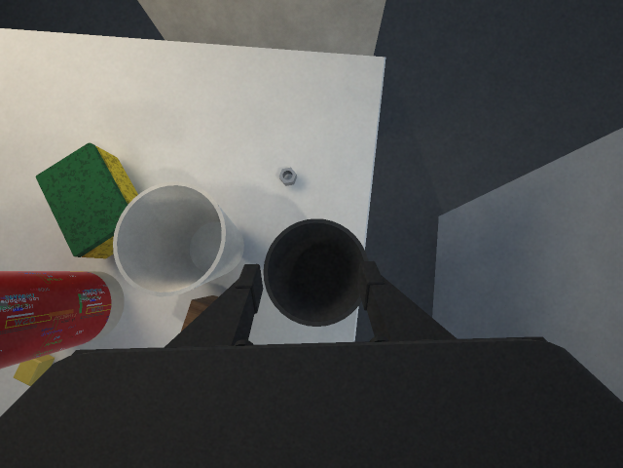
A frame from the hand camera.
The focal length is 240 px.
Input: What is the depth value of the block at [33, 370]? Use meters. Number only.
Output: 0.224
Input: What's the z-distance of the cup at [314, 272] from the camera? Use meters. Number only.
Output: 0.233
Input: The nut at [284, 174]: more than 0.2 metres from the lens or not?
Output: yep
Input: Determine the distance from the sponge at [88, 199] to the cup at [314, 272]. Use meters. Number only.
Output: 0.229
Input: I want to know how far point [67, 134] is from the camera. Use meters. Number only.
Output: 0.278
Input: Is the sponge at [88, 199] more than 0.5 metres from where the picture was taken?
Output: nope
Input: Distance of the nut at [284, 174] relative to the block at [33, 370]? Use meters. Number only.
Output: 0.304
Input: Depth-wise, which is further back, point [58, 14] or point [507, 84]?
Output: point [58, 14]
